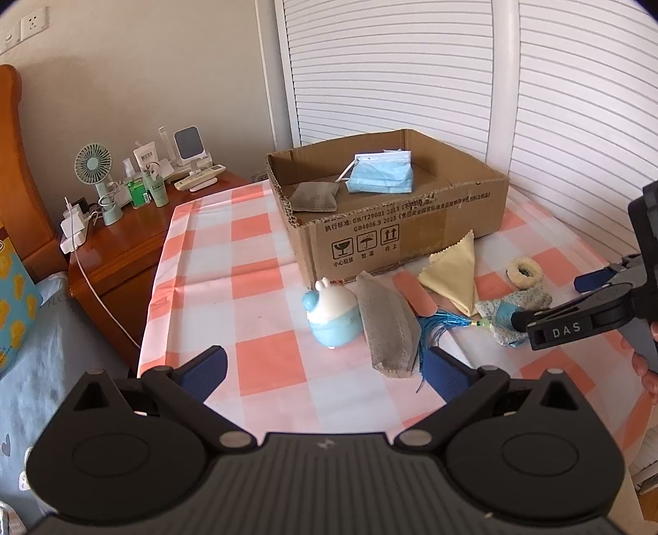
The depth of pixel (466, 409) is 7cm.
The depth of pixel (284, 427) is 20cm.
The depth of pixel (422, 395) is 21cm.
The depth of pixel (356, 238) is 28cm.
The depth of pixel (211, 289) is 32cm.
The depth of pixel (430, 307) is 27cm.
